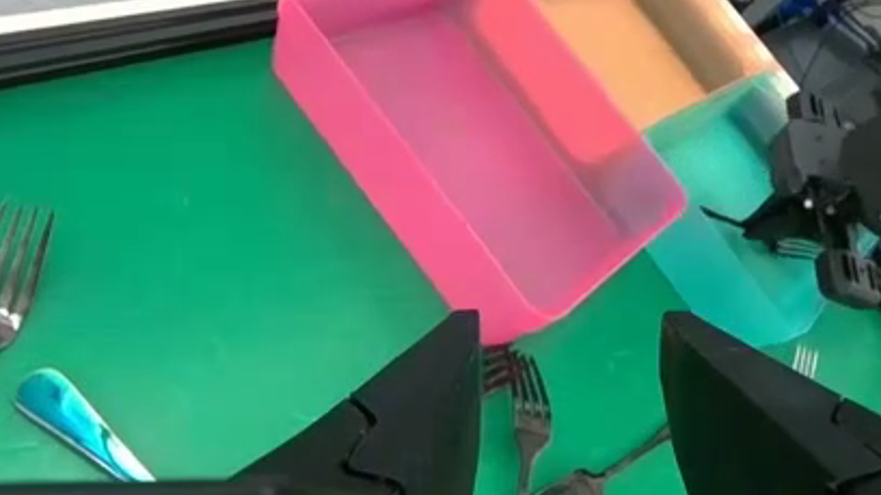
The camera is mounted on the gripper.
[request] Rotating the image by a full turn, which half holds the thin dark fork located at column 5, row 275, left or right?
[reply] left
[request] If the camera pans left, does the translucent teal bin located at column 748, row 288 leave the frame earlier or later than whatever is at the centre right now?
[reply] earlier
